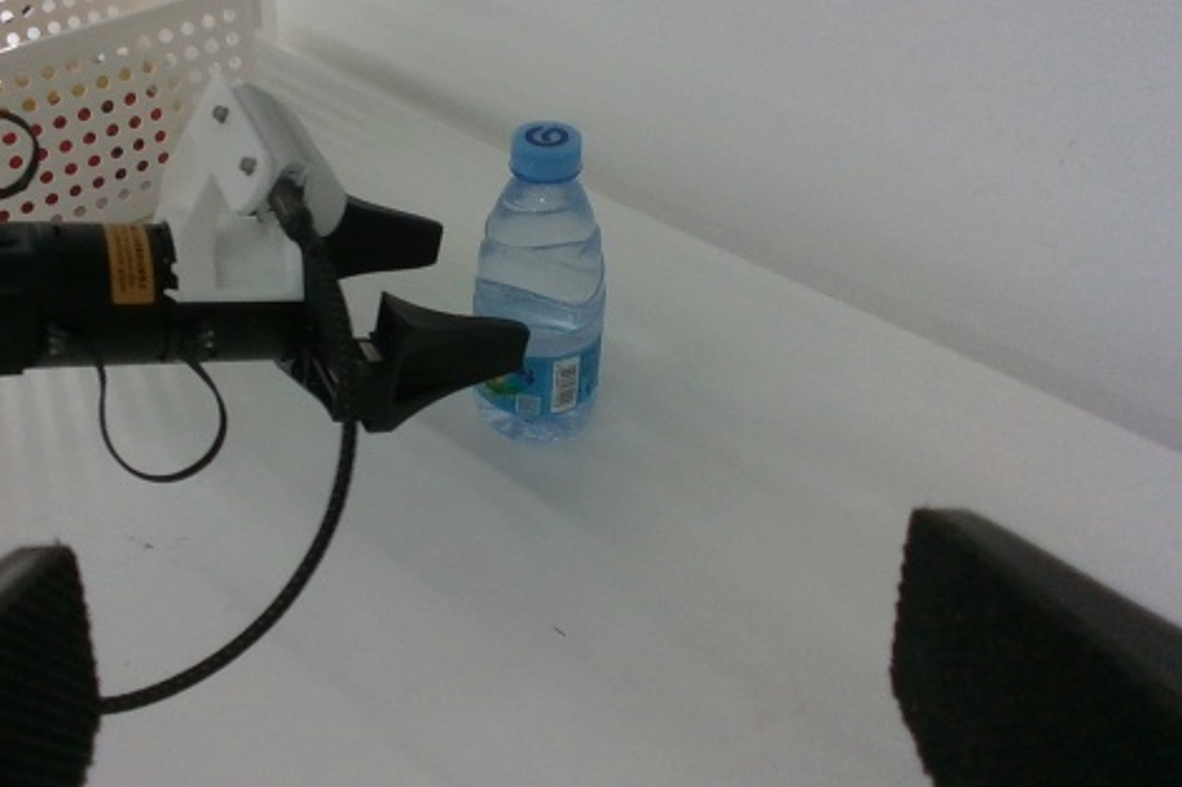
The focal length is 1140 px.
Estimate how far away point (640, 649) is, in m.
0.499
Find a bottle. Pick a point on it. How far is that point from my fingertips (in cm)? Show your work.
Where the fingertips would meet: at (515, 635), depth: about 11.9 cm
Bottle: at (541, 267), depth: about 52.1 cm
Forward = object depth - fingertip depth = 52.1 - 11.9 = 40.2 cm
Right of the fingertips: about 3.4 cm
Down from the fingertips: about -6.1 cm
Distance = sqrt(forward^2 + right^2 + down^2) = sqrt(40.2^2 + 3.4^2 + (-6.1)^2) = 40.8 cm
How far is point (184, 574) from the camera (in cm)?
53.0
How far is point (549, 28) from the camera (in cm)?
82.8
